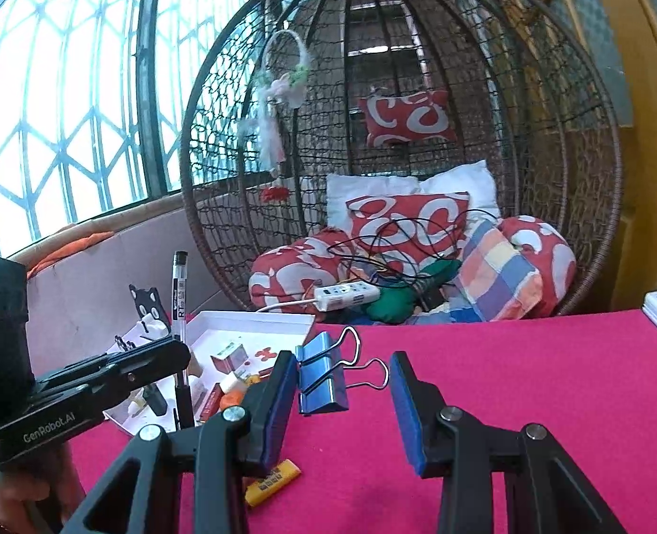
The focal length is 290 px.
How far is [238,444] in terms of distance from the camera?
0.066m

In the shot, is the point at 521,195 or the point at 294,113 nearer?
the point at 521,195

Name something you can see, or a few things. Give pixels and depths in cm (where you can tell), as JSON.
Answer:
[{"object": "wicker egg chair", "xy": [615, 190]}, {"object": "blue binder clip", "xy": [322, 379], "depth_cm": 11.0}, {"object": "white power strip", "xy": [345, 296], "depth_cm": 55.5}]

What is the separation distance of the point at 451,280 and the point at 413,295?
0.462 ft

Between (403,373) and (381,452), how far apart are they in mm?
229

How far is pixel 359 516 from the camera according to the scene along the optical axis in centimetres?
19.4

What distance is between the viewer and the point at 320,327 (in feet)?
1.674

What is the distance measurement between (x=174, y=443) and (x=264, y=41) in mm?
882

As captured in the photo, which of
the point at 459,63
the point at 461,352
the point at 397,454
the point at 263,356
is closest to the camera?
the point at 397,454

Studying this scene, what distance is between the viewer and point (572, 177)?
48.2cm

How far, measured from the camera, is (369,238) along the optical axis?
844mm

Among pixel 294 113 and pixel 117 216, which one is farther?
pixel 294 113

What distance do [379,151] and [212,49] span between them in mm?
673

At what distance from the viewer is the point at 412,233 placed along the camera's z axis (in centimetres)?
82.1

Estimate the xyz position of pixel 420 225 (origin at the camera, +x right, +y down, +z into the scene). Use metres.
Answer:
(0.268, -0.122, 0.819)

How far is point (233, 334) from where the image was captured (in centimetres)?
52.7

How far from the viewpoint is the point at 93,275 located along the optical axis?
0.489 m

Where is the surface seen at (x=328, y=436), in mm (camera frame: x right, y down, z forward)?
(-1, 192, 294)
